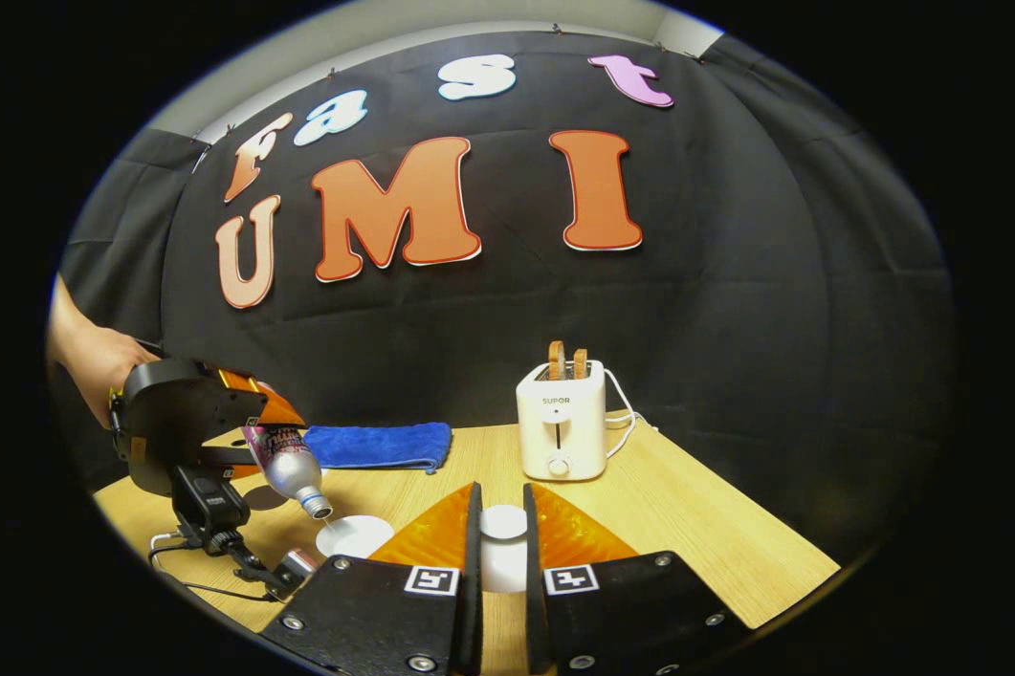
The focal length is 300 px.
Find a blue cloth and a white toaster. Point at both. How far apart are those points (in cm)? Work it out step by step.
Blue cloth: at (412, 446), depth ≈ 52.8 cm
White toaster: at (561, 404), depth ≈ 36.9 cm
Difference across the image ≈ 26.7 cm
Depth difference = 52.8 − 36.9 = 15.9 cm
Straight-line distance = √(difference across the image² + depth difference²) = √(26.7² + 15.9²) = 31.1 cm
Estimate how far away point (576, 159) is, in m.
0.465
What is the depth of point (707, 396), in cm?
54.0
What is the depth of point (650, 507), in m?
0.286
